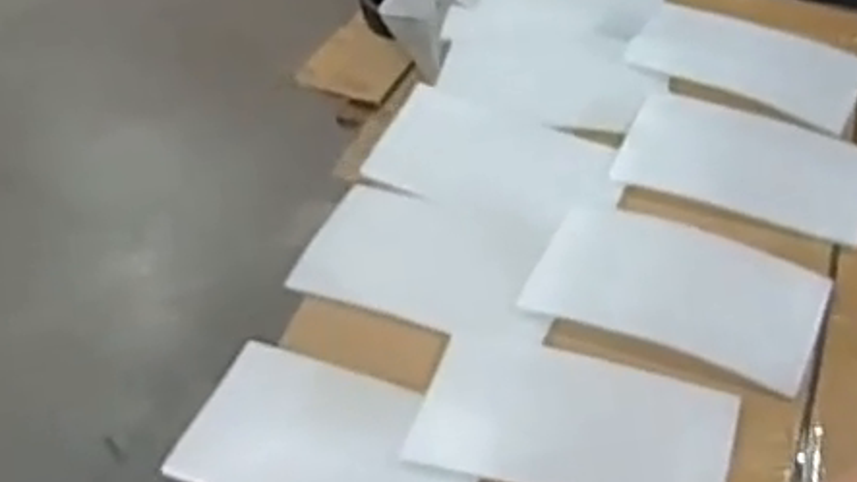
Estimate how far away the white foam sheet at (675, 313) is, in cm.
61.5
